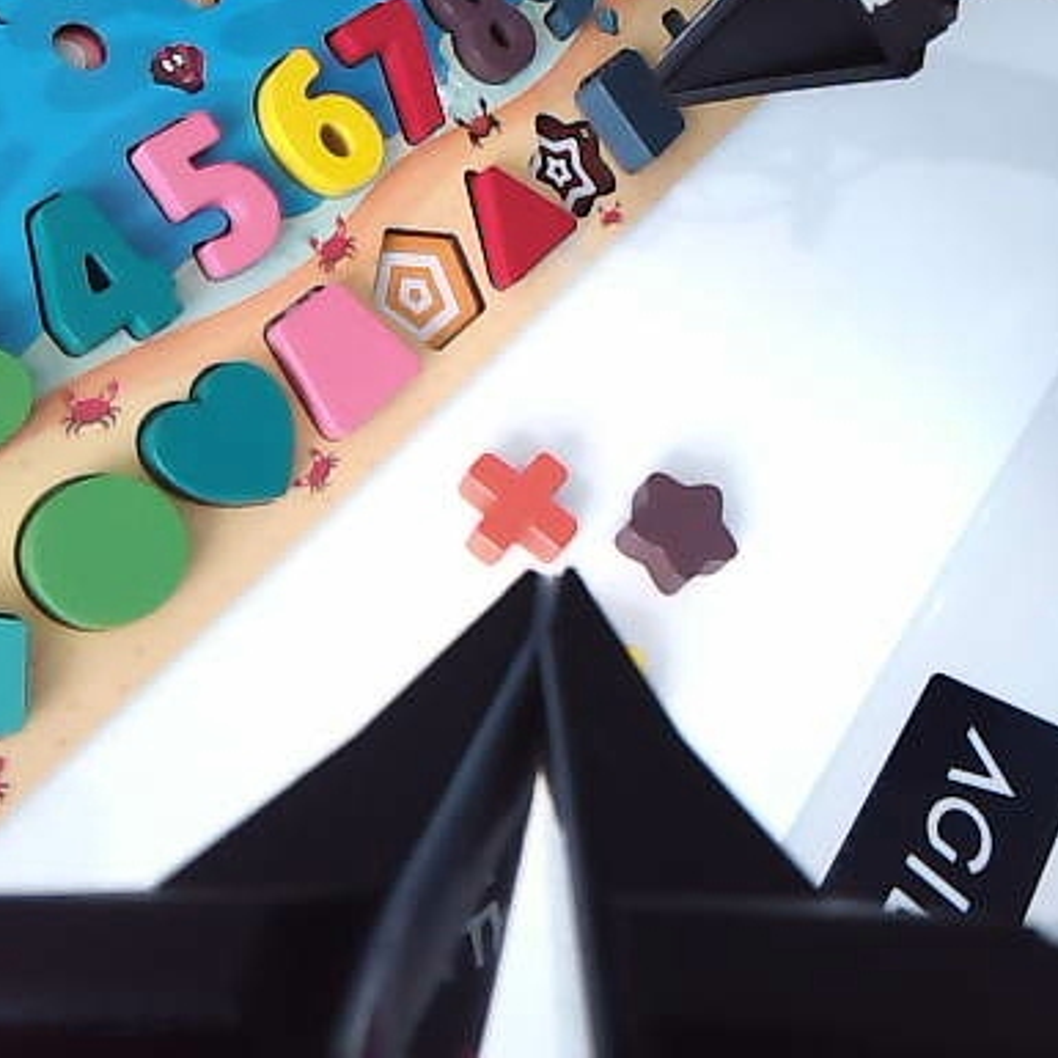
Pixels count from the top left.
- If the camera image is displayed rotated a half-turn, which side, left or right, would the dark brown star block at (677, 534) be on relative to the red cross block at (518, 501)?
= left
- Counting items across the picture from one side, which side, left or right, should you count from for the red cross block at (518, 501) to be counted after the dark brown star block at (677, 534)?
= right
